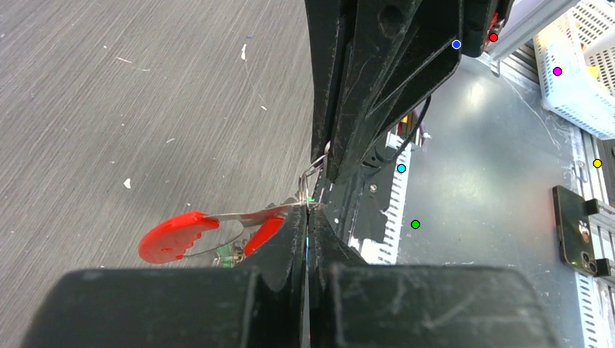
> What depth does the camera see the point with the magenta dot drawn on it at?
67.6cm
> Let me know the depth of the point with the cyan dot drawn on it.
48.2cm
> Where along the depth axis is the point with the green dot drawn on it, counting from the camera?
45.3cm
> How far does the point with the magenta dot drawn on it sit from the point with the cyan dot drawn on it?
47.4cm
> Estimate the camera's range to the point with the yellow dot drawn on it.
70.2cm
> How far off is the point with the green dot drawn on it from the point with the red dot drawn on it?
34.8cm
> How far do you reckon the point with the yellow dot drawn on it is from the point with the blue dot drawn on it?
79.9cm
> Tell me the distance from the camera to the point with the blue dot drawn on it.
13.4cm
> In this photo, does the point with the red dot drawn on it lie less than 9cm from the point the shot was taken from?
No
